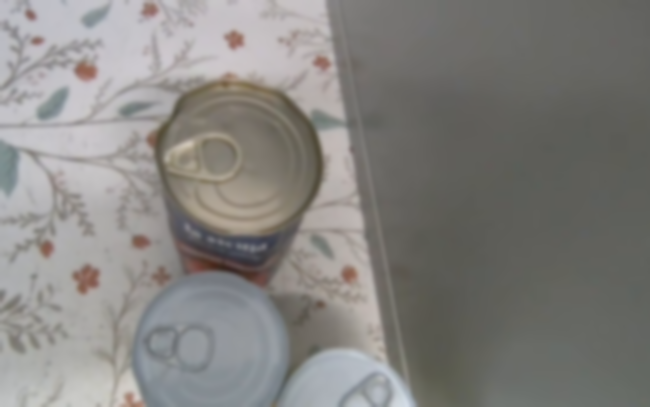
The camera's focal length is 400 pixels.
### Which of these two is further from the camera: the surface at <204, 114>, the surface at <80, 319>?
surface at <80, 319>

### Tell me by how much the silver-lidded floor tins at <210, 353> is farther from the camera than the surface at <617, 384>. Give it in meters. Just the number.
0.047

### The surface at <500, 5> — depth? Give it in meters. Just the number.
0.185

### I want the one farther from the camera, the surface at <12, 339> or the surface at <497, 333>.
surface at <12, 339>

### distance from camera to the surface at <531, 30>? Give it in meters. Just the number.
0.169

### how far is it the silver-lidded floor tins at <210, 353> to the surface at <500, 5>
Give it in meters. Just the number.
0.189

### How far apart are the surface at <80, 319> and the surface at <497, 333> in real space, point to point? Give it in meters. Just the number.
0.230

